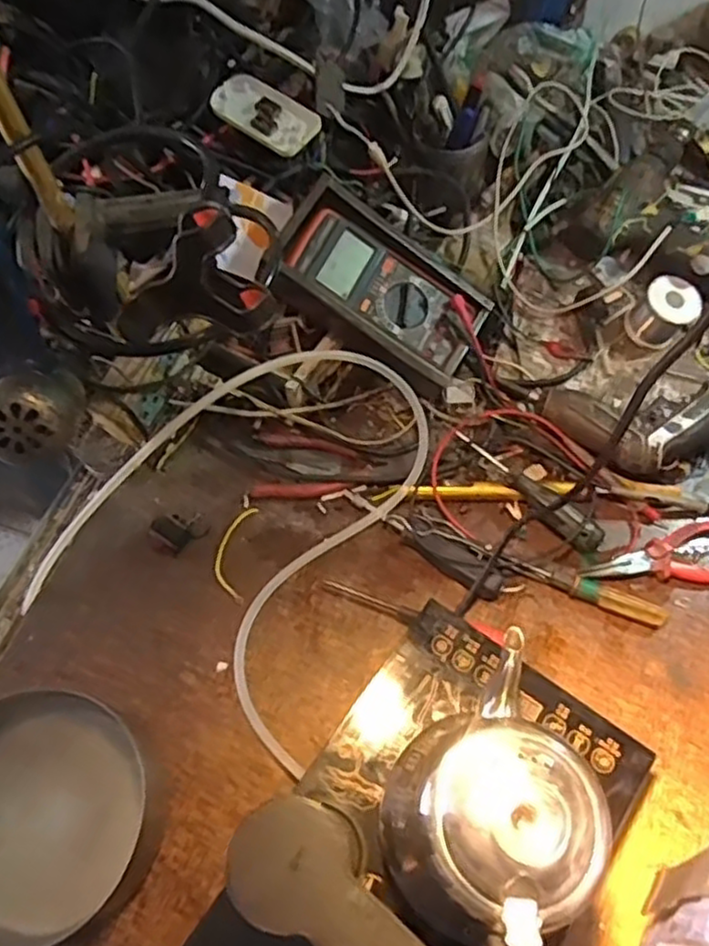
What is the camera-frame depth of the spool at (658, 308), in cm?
69.3
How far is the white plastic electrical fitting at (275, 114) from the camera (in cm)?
73.9
